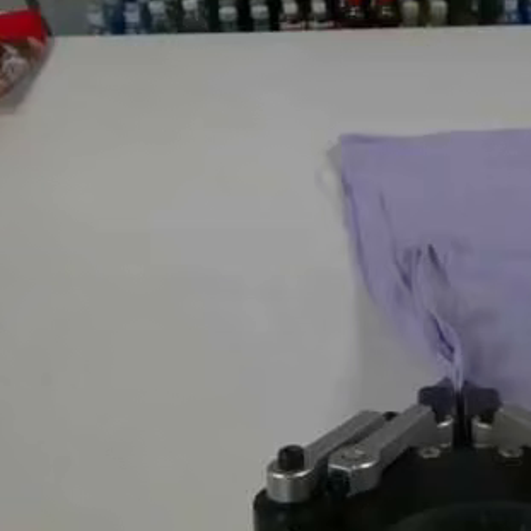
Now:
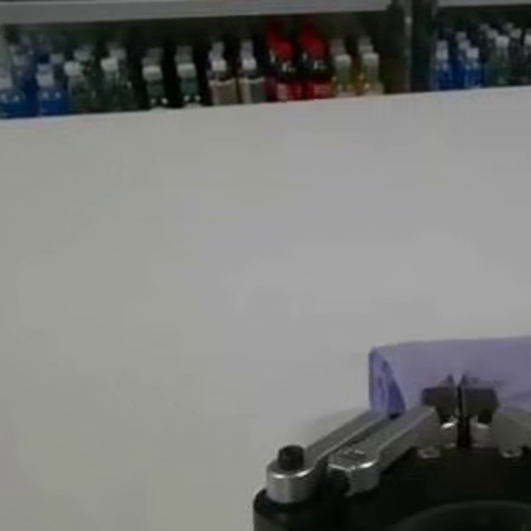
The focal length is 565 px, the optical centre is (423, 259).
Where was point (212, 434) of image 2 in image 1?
[234, 294]
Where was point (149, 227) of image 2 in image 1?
[201, 129]
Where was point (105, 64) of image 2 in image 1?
[185, 3]
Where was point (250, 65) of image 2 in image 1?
[320, 9]
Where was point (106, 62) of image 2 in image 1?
[187, 1]
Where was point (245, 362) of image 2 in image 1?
[269, 242]
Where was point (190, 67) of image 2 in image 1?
[263, 9]
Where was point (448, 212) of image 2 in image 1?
[477, 132]
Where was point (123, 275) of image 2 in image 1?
[174, 166]
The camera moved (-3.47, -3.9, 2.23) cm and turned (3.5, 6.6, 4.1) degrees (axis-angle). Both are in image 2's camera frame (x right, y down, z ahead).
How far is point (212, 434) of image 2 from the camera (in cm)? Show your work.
Same point in image 1: (234, 294)
Lens distortion: small
Without the rotation = (234, 294) rotated by (-3.5, -6.6, -4.1) degrees = (161, 348)
Disparity in y = 348 − 434 = -86 px
Pixels from centre = 348 − 259 = 89 px
Depth = (focal length × move down − pixels from centre × move ahead) / disparity = (565 × (-3.9) − 89 × 2.23) / (-86) = (-2203.5 − 198.47) / (-86) = -2401.97 / (-86) = 27.9 cm
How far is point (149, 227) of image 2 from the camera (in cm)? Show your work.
Same point in image 1: (201, 129)
Lens distortion: small
Without the rotation = (201, 129) rotated by (-3.5, -6.6, -4.1) degrees = (117, 178)
Disparity in y = 178 − 227 = -49 px
Pixels from centre = 178 − 259 = -81 px
Depth = (focal length × move down − pixels from centre × move ahead) / disparity = (565 × (-3.9) − (-81) × 2.23) / (-49) = (-2203.5 − (-180.63)) / (-49) = -2022.87 / (-49) = 41.3 cm
